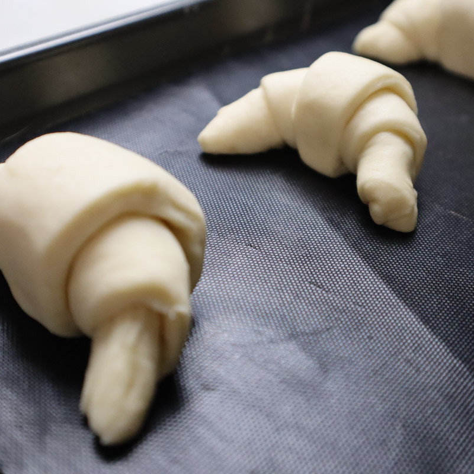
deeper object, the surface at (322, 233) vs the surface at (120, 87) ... the surface at (120, 87)
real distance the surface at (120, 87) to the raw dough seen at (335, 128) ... 4.5 inches
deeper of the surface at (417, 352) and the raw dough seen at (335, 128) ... the raw dough seen at (335, 128)
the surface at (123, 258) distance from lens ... 8.7 inches
